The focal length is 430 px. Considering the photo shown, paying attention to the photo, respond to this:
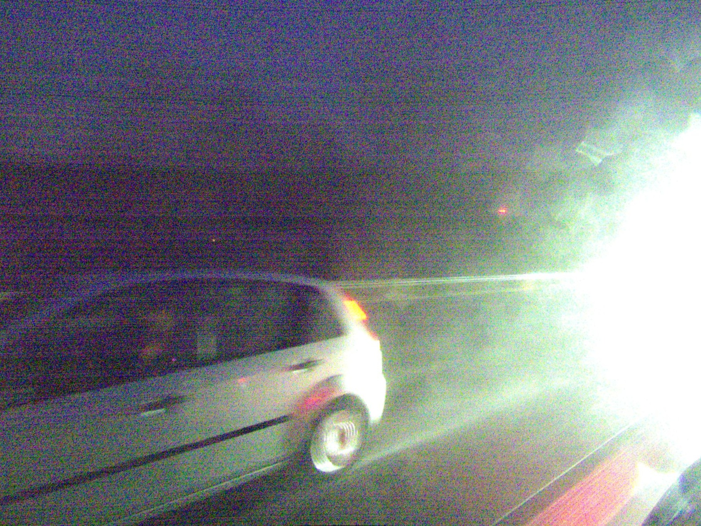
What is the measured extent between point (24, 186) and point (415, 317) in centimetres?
1474

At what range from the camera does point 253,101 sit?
1173 millimetres

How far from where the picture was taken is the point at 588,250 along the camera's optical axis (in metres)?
44.1

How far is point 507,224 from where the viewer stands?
32.3 meters

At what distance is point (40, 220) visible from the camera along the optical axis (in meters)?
15.9

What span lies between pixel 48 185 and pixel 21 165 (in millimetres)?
2273

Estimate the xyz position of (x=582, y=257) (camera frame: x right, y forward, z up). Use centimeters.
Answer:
(2295, 4304, 46)

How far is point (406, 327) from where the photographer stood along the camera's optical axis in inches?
375

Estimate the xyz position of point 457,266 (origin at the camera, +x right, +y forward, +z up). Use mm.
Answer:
(7393, 30064, -227)

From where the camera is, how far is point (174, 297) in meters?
2.65

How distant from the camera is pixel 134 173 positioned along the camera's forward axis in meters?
17.2

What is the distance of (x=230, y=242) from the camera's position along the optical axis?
2078 centimetres

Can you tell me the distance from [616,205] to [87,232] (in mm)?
58624

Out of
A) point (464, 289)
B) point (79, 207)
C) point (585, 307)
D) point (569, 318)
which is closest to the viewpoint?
point (569, 318)

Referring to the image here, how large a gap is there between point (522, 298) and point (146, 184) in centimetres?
1484

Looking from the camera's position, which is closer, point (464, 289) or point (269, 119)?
point (269, 119)

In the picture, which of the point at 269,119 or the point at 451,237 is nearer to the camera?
the point at 269,119

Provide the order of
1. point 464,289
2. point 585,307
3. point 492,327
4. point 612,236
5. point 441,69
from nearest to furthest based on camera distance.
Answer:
point 441,69 → point 492,327 → point 585,307 → point 464,289 → point 612,236

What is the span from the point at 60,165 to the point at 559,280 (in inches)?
1126

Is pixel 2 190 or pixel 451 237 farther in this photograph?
pixel 451 237

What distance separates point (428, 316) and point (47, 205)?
45.4 ft

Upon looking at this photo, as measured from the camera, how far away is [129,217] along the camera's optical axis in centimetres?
1732

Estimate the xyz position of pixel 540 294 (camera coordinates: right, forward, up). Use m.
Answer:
(8.24, 18.89, -1.32)
